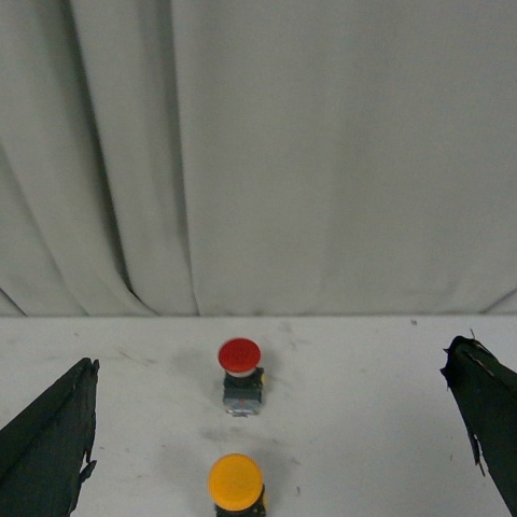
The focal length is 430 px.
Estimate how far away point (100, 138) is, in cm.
34.5
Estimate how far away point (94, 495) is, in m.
0.364
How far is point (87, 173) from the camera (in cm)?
36.8
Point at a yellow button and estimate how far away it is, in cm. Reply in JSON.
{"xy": [236, 485], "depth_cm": 28.0}
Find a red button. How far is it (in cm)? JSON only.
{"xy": [240, 375], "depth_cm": 37.1}
